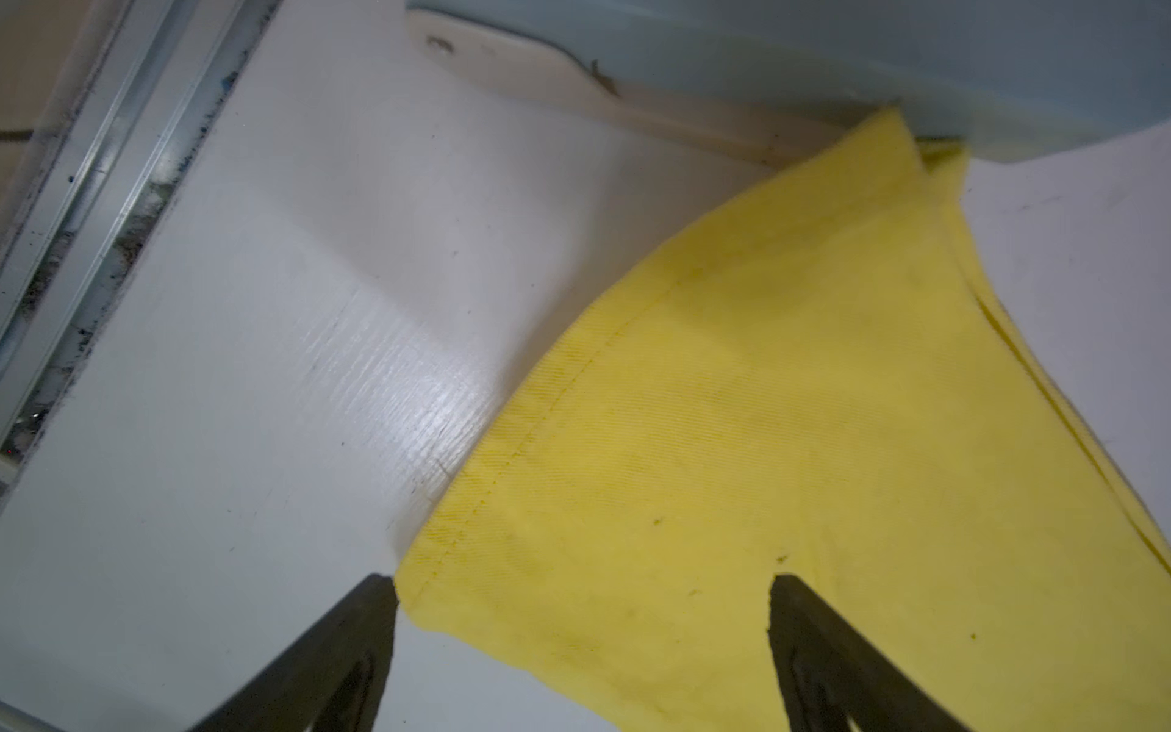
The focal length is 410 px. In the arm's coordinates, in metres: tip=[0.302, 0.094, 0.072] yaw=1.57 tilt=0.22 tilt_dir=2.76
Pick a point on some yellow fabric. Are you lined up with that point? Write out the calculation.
Yellow fabric: pixel (760, 443)
Where the gripper would land: (571, 476)
Error right in the image ≈ 0.068 m
Error up in the image ≈ 0.009 m
Image right, in the arm's axes = (cos(yaw), sin(yaw)) = (cos(1.57), sin(1.57)) = (0.001, 1.000)
Image up, in the arm's axes = (-sin(yaw), cos(yaw)) = (-1.000, 0.001)
Move = error right × image right + error up × image up = 0.068 × (0.001, 1.000) + 0.009 × (-1.000, 0.001) = (-0.009, 0.068) m
Target = tip + move = (0.302, 0.094) + (-0.009, 0.068) = (0.293, 0.162) m
Length of the move = √((-0.009)² + 0.068²) = 0.069 m
Lined up (within 0.02 m)? 0.069 ≥ 0.02, so no
